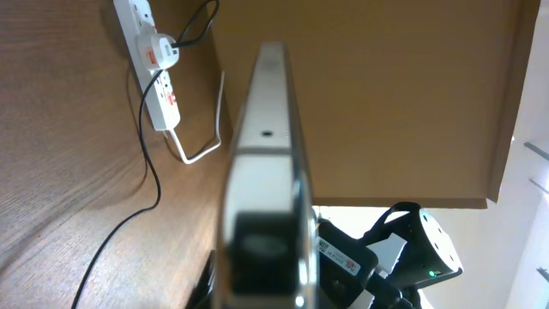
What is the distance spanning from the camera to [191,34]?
0.645 metres

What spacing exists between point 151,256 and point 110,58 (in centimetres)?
30.1

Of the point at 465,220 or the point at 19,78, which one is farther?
the point at 465,220

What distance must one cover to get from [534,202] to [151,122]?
329.7 centimetres

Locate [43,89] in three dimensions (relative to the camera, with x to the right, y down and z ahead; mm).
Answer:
(-239, -67, 284)

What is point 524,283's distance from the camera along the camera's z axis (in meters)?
2.807

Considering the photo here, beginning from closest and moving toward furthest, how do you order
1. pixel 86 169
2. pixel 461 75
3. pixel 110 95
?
pixel 86 169, pixel 110 95, pixel 461 75

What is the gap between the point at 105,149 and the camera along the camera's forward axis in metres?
0.363

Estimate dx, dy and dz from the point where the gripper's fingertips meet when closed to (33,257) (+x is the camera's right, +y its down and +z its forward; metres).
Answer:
(-0.229, 0.064, 0.167)

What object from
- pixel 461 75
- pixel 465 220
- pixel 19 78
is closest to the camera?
pixel 19 78

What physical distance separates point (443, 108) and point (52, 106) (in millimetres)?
830

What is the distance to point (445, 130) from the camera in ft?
2.525

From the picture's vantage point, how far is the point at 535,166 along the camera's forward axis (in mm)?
2376

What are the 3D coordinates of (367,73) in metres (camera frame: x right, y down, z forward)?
(0.247, -0.218, 0.744)

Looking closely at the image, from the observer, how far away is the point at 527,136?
2.302 metres

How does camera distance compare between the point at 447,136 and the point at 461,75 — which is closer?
the point at 461,75

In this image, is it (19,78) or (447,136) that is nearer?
(19,78)

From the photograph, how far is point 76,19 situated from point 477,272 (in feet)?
12.115

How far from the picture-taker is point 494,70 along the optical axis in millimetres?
689

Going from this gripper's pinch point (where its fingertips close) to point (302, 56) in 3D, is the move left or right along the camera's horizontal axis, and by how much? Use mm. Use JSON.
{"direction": "right", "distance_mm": 74}

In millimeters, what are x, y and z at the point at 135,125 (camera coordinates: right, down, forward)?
(-215, -45, 428)

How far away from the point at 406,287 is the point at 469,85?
66.9cm

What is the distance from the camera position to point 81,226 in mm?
316

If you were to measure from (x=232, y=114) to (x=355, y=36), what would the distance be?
41.7cm

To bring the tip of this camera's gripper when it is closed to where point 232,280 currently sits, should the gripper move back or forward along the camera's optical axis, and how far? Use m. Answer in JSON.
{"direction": "back", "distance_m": 0.043}

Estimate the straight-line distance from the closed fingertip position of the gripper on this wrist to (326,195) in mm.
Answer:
857

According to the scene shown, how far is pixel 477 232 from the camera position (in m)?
2.684
